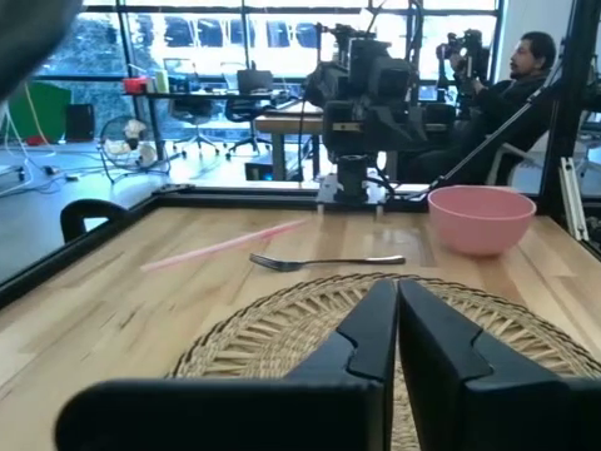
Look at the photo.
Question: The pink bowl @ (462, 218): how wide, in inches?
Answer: Somewhere near 5.2 inches.

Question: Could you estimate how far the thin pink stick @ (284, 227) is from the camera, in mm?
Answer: Around 670 millimeters.

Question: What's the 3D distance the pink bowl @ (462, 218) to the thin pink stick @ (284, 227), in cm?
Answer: Looks like 29.1 centimeters.

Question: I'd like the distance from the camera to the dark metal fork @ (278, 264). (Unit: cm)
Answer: Maybe 54.3 centimeters.

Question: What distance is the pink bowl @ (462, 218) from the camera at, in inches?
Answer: The depth is 21.3 inches.

